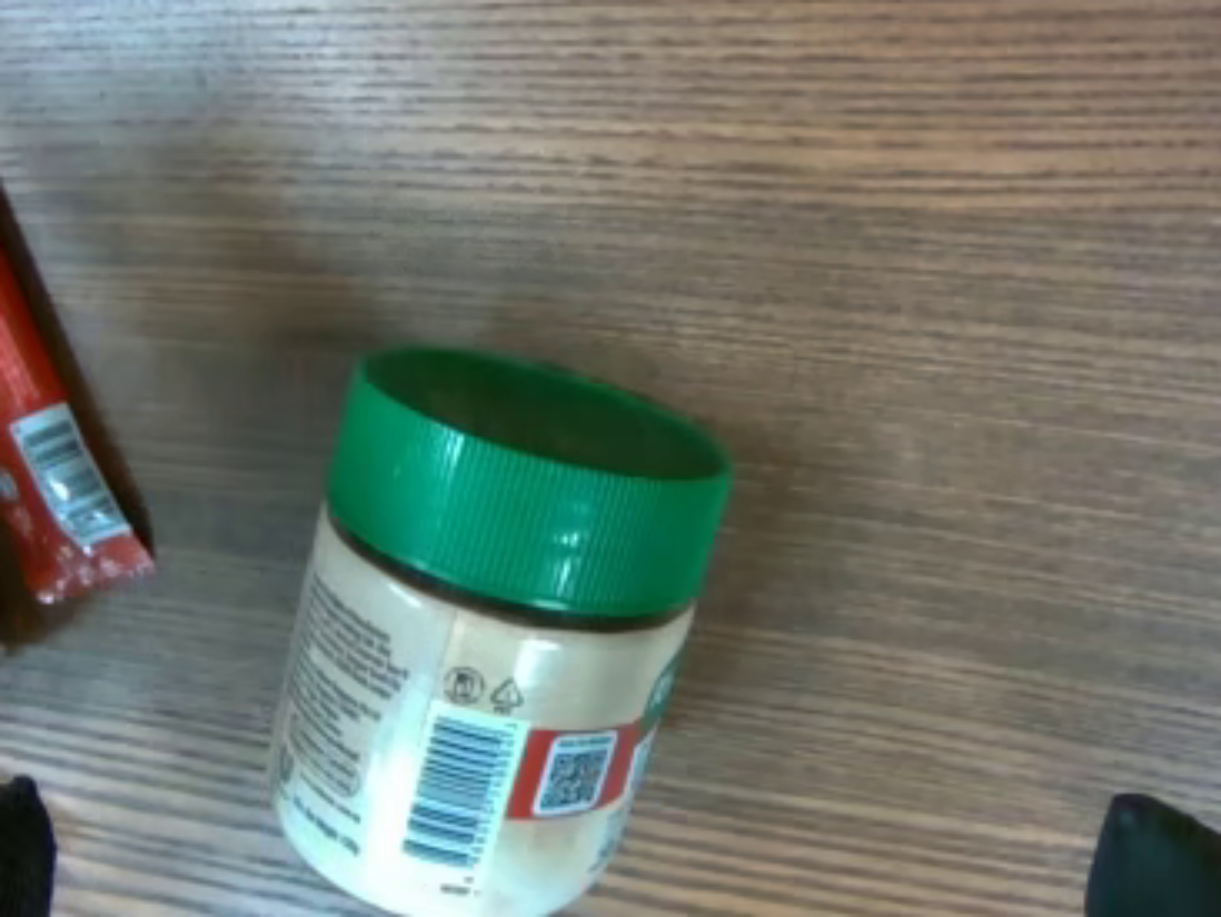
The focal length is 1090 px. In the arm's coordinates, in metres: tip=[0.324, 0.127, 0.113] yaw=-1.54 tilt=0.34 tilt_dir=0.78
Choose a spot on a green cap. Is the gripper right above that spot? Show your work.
Green cap: pixel (525, 481)
Where the gripper would land: (689, 582)
Offset right in the picture: about -0.021 m
Offset up in the picture: about 0.019 m
Picture right, in the arm's axes = (cos(yaw), sin(yaw)) = (cos(-1.54), sin(-1.54)) = (0.031, -1.000)
Picture up, in the arm's axes = (-sin(yaw), cos(yaw)) = (1.000, 0.031)
Move = offset right * picture right + offset up * picture up = -0.021 * (0.031, -1.000) + 0.019 * (1.000, 0.031) = (0.018, 0.022) m
Target = tip + move = (0.324, 0.127) + (0.018, 0.022) = (0.342, 0.149) m
Distance to move = sqrt(0.018^2 + 0.022^2) = 0.028 m
Lined up (within 0.02 m)? 0.028 >= 0.02, so no
